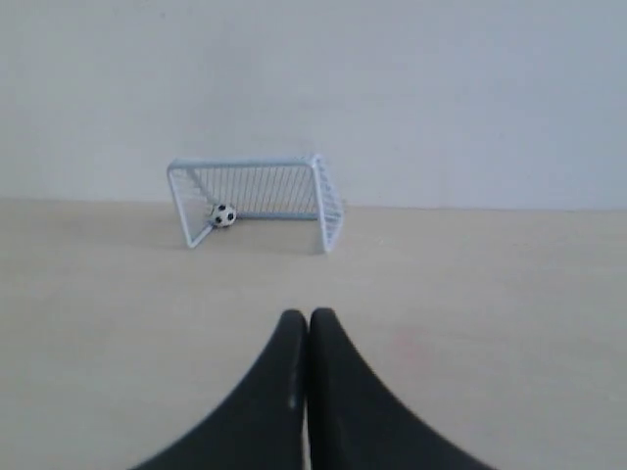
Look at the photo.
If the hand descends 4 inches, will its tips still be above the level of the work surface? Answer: Yes.
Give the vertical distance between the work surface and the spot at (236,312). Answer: It's 0.0 inches up.
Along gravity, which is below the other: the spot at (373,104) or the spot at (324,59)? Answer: It's the spot at (373,104).
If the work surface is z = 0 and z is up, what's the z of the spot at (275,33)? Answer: It's 9.9 inches up.
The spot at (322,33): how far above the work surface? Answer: It's 9.7 inches up.
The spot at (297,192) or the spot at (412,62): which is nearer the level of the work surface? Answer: The spot at (297,192) is lower.
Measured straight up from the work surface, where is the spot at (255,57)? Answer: It's 8.9 inches up.
